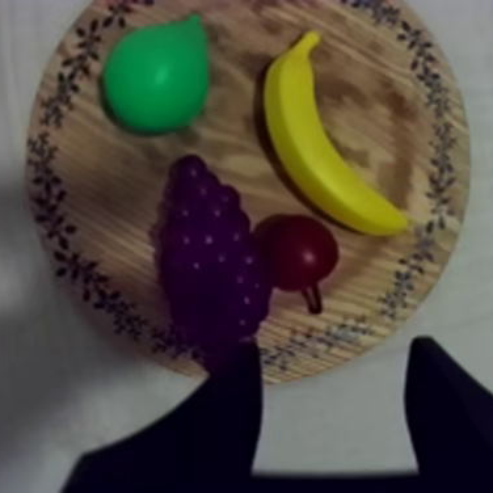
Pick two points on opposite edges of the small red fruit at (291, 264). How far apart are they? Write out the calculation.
Real span ≈ 5.0 cm
Endpoints: (275, 287), (320, 223)
Span in the image = √((320 - 275)² + (287 - 223)²) = 78 px
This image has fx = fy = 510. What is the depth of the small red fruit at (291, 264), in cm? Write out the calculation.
Distance from the camera = focal length × real span / span in the image = 510 × 5.0 / 78 = 32.7 cm
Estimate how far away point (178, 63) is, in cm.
27.5
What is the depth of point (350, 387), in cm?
37.5
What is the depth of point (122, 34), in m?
0.31
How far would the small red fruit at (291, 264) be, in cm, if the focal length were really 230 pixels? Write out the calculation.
Distance from the camera = focal length × real span / span in the image = 230 × 5.0 / 78 = 14.7 cm
